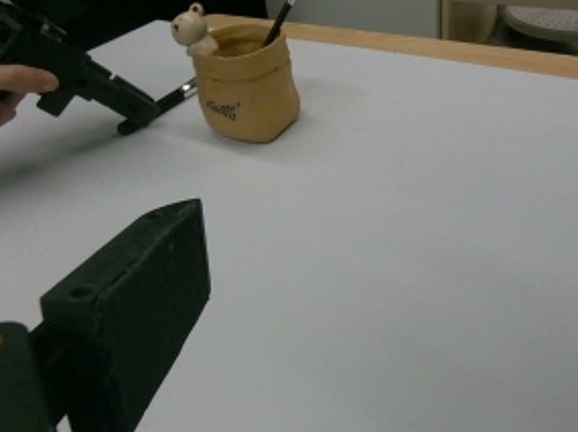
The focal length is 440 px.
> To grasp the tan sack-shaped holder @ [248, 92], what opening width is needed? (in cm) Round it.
7 cm
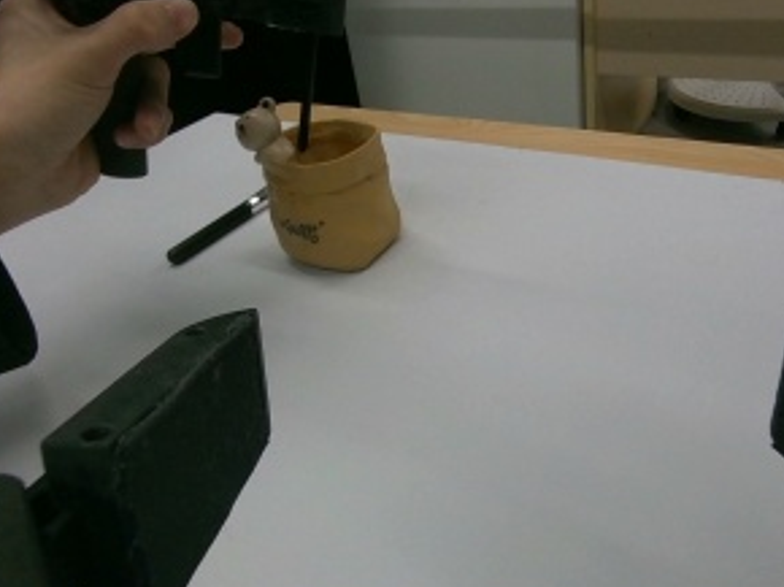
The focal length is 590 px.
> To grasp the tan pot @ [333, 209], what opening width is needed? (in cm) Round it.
8 cm
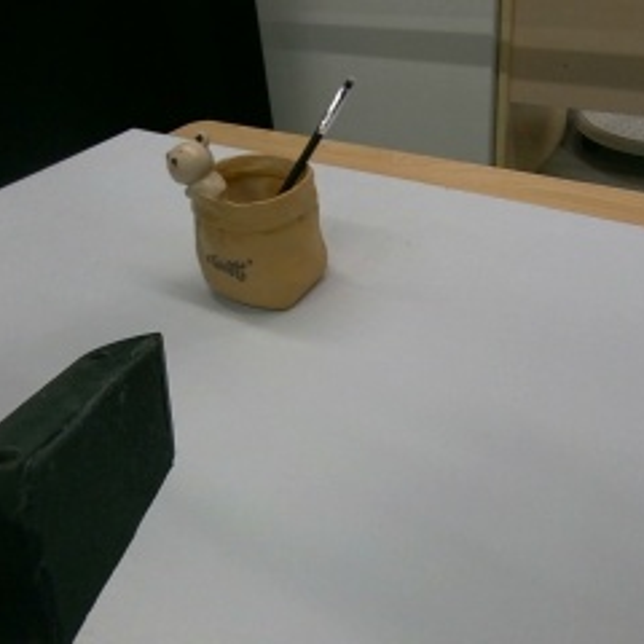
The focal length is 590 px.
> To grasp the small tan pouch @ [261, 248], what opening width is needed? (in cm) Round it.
7 cm
